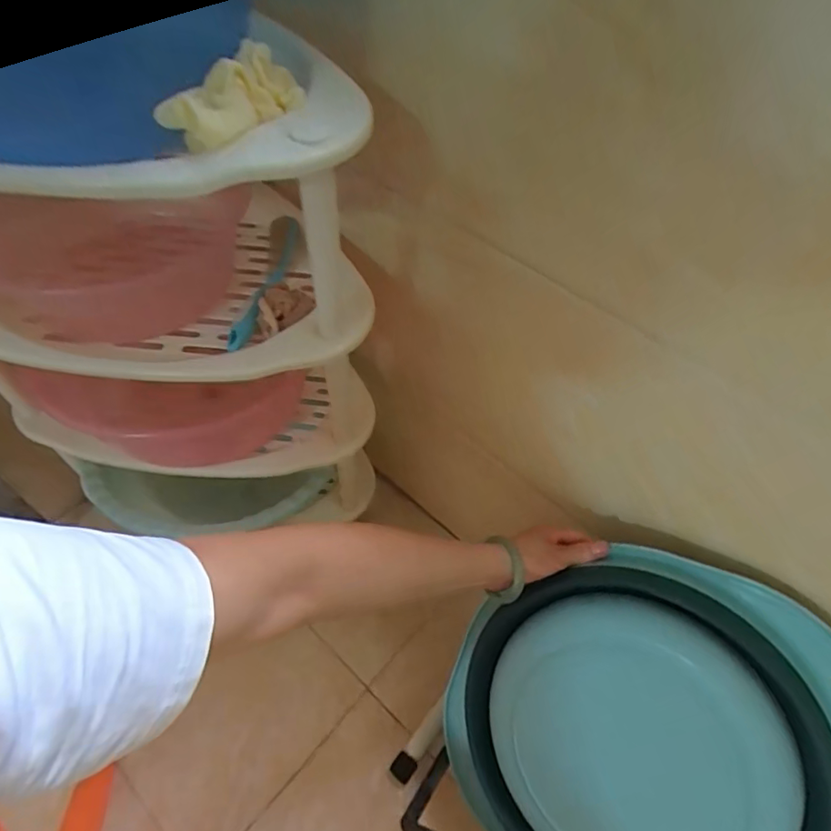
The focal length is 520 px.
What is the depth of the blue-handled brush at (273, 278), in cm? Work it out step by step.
Edges: (292, 217), (237, 350)
Real size across the line of sight ≈ 16.0 cm
Apparent size = sqrt((292 - 237)^2 + (350 - 217)^2) = 144 px
Depth = focal length * real size / apparent size = 520 * 16.0 / 144 = 57.8 cm
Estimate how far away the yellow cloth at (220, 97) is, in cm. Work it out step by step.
Edges: (186, 150), (290, 72)
Real size across the line of sight ≈ 9.0 cm
Apparent size = sqrt((290 - 186)^2 + (150 - 72)^2) = 130 px
Depth = focal length * real size / apparent size = 520 * 9.0 / 130 = 36.0 cm
